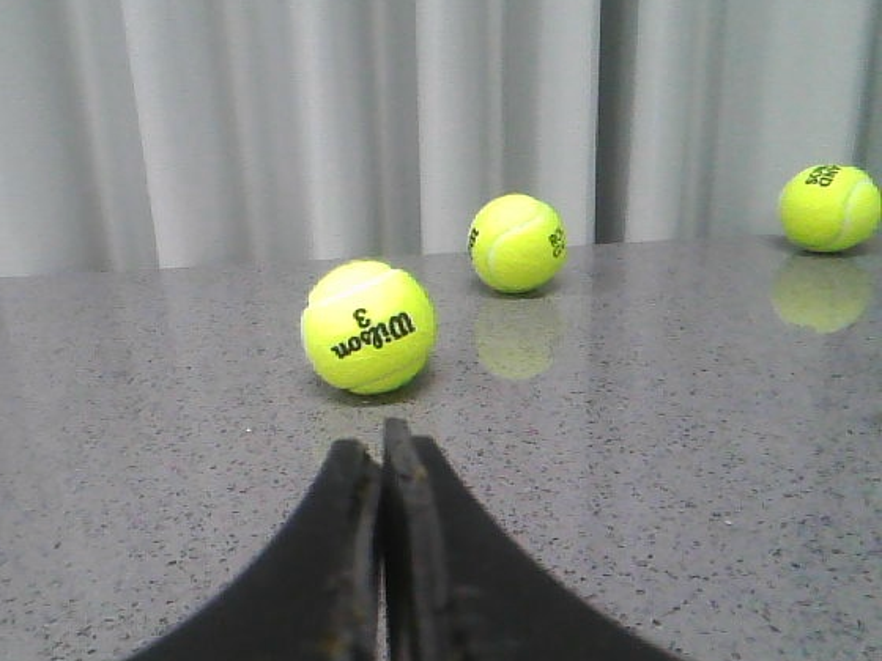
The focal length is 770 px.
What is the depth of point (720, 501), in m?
0.29
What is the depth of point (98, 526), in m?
0.30
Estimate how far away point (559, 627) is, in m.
0.07
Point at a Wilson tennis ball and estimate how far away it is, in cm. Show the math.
Position in the image: (515, 233)
Opposite edges: (517, 194), (517, 291)
Size in the image = 291 - 194 = 97 px
True size: about 6.7 cm
Depth = focal length * true size / size in the image = 770 * 6.7 / 97 = 53.2 cm
